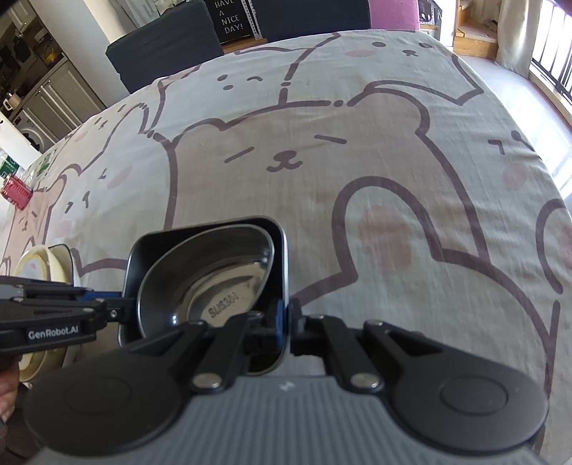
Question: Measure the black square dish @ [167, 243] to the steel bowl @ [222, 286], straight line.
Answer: 5.3 cm

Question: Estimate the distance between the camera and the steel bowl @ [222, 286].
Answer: 17.7 cm

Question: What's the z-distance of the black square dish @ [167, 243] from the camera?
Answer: 18.5 cm

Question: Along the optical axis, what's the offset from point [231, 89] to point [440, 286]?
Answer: -17.3 cm

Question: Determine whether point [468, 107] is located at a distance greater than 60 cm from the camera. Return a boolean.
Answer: false

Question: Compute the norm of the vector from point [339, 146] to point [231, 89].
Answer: 21.5 cm

